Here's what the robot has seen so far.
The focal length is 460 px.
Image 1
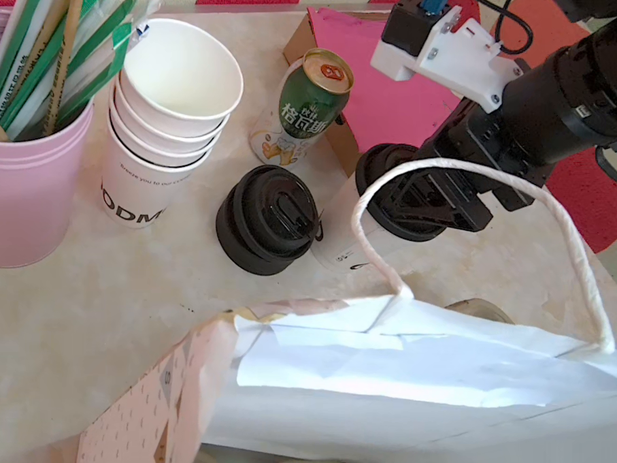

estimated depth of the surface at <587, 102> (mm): 320
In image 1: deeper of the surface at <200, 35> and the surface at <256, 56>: surface at <256, 56>
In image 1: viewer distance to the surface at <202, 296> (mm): 416
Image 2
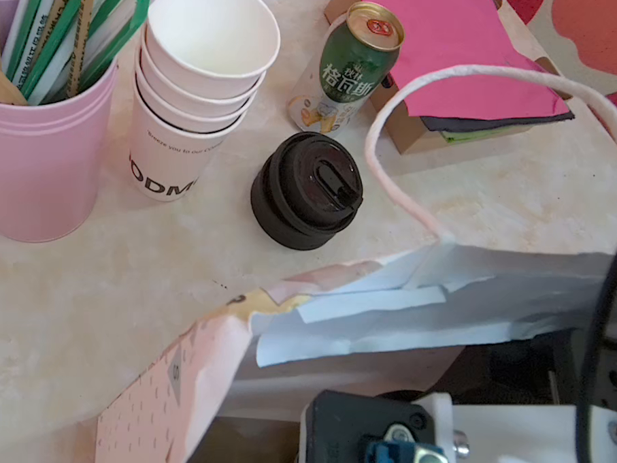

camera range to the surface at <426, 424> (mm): 149
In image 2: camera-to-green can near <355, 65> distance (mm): 436
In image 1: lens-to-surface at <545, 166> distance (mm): 371
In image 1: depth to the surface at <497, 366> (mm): 205
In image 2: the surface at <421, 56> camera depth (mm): 549
